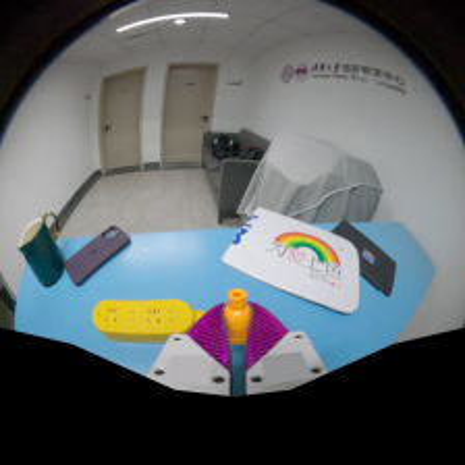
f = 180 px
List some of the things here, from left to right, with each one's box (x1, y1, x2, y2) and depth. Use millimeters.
- purple phone case: [64, 226, 131, 284], 282 mm
- yellow power strip: [91, 299, 206, 343], 198 mm
- beige door: [100, 71, 143, 172], 2116 mm
- beige door: [162, 64, 218, 164], 2392 mm
- gray sofa: [201, 129, 270, 224], 1605 mm
- black bag: [212, 135, 241, 160], 2316 mm
- white rainbow bag: [222, 208, 359, 313], 347 mm
- white cloth cover: [237, 133, 382, 222], 714 mm
- black bag: [239, 147, 264, 160], 1964 mm
- black laptop: [332, 220, 396, 295], 367 mm

